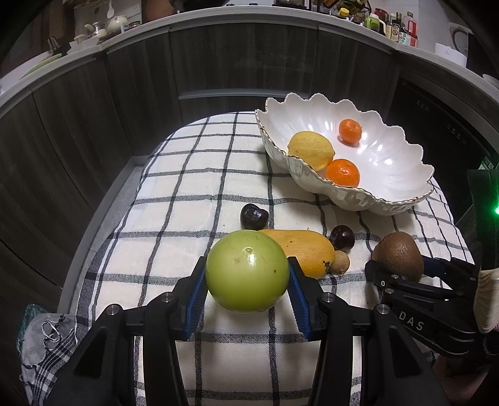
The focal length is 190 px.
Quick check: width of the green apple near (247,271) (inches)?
About 1.7 in across.
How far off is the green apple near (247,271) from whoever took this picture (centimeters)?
Its depth is about 8.5 cm.
